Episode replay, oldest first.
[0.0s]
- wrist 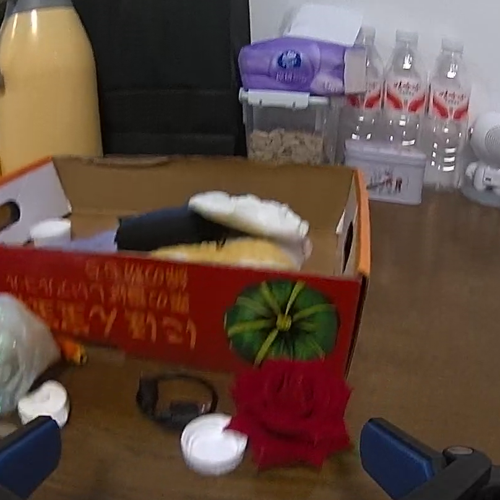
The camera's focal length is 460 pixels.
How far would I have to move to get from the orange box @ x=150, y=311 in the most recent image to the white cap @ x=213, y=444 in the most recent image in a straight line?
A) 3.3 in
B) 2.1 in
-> A
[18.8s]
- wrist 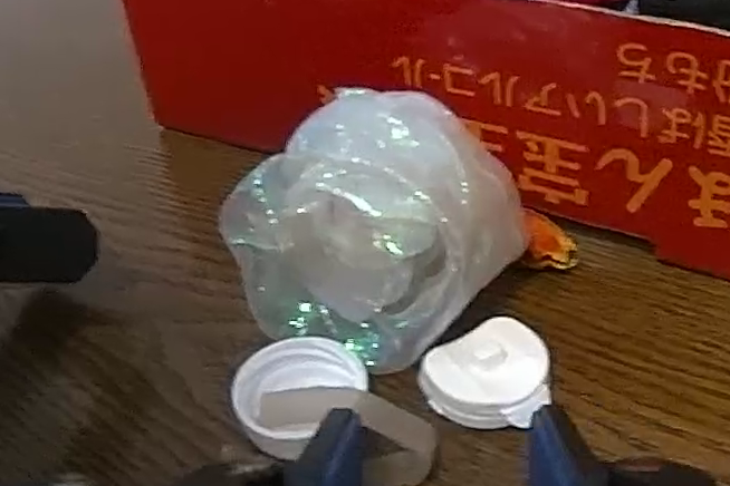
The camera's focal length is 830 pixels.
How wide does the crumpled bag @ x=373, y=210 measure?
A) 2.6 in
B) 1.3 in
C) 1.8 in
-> A
